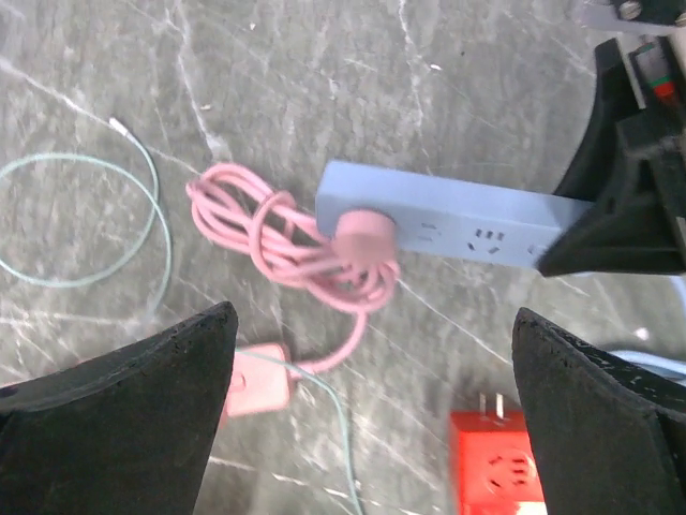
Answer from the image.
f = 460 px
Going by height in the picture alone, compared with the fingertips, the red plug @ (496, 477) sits lower.
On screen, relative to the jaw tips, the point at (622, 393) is lower.
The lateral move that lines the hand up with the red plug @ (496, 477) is 7.0 cm right.
